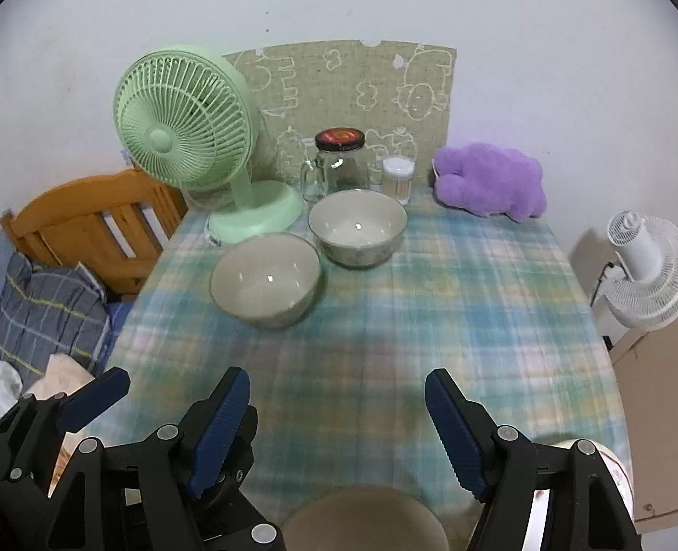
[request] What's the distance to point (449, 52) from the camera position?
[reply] The z-distance from the camera to point (449, 52) is 35.8 cm.
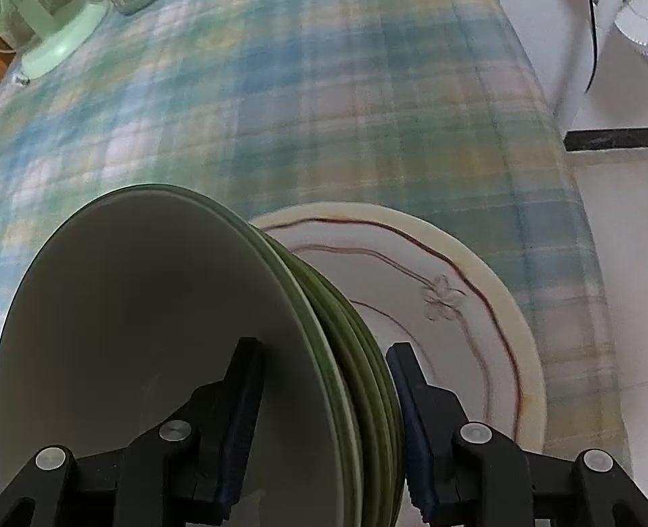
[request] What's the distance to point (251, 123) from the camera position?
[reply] The z-distance from the camera to point (251, 123) is 30.1 cm.
